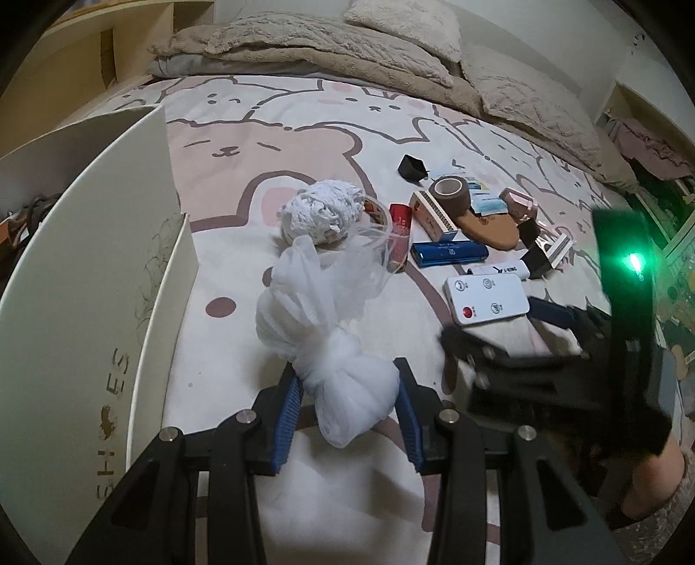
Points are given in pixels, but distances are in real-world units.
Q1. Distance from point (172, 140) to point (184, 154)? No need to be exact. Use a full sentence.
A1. The distance separating point (184, 154) and point (172, 140) is roughly 58 mm.

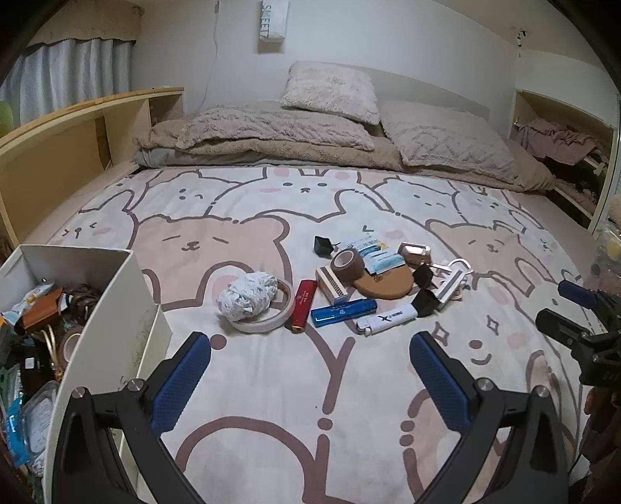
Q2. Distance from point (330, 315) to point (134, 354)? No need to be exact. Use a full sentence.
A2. The distance separating point (134, 354) and point (330, 315) is roughly 211 mm.

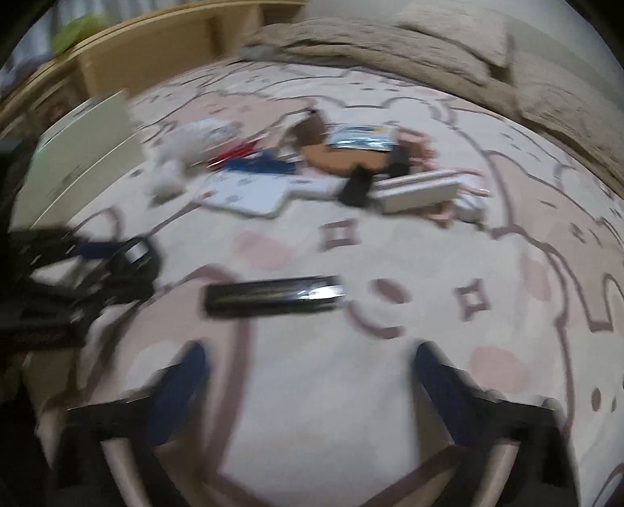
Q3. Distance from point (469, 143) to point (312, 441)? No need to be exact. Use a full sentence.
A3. The distance separating point (312, 441) and point (469, 143) is roughly 383 mm.

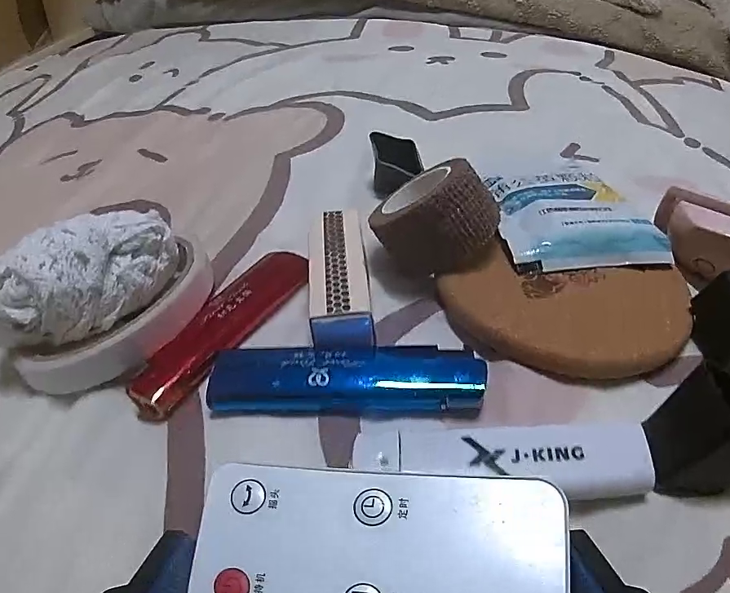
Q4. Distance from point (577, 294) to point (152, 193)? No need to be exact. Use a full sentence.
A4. The distance separating point (152, 193) and point (577, 294) is roughly 226 mm.

